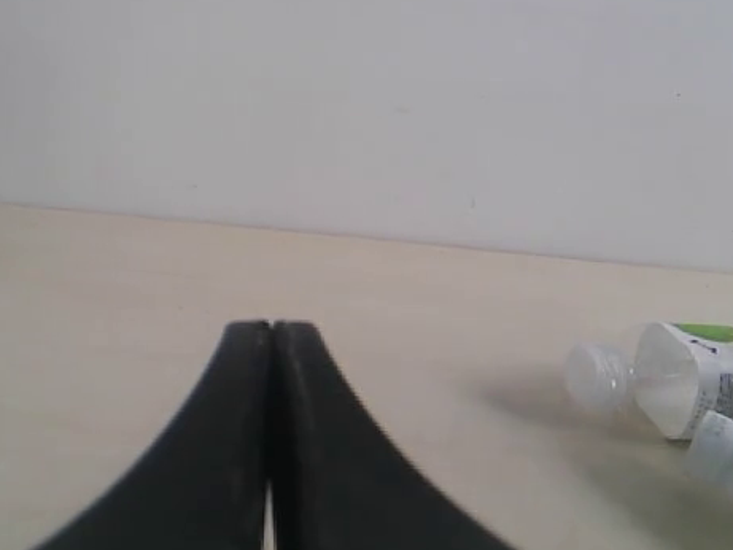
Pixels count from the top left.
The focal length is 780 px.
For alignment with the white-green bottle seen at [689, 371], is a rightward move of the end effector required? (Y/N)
Y

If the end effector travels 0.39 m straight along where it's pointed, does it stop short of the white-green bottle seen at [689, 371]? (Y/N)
N

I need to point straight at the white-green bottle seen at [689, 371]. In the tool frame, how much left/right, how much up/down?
right 0.250 m, then down 0.208 m

